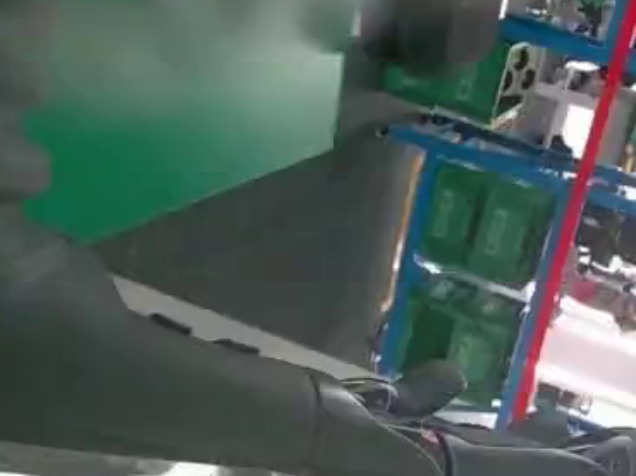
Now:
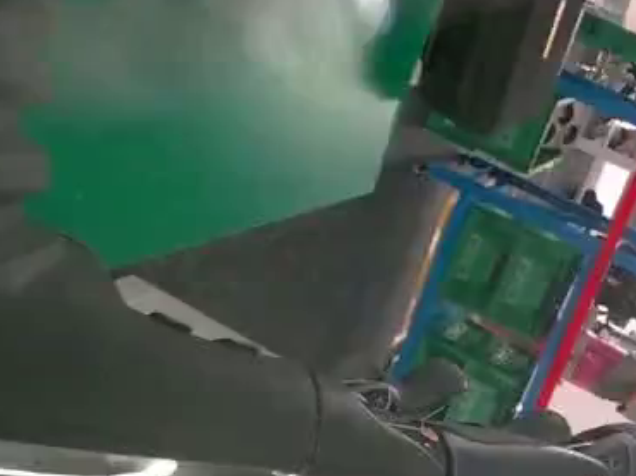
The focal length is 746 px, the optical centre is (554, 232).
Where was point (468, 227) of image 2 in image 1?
[439, 186]
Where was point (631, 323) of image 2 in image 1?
[614, 260]
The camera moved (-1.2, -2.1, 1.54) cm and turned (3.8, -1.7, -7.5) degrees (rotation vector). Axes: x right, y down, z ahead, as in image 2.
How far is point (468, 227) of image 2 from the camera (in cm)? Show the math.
Match in image 1: (439, 186)
Lens distortion: small
Without the rotation = (439, 186) rotated by (-3.8, 1.7, 7.5) degrees = (465, 222)
Disparity in y = 222 - 227 = -5 px, too small to triangulate
Depth ≈ 263.4 cm
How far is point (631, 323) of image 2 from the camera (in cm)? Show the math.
Match in image 1: (614, 260)
Lens distortion: small
Without the rotation = (614, 260) rotated by (-3.8, 1.7, 7.5) degrees = (629, 319)
Disparity in y = 319 - 323 = -4 px, too small to triangulate
Depth ≈ 364.5 cm
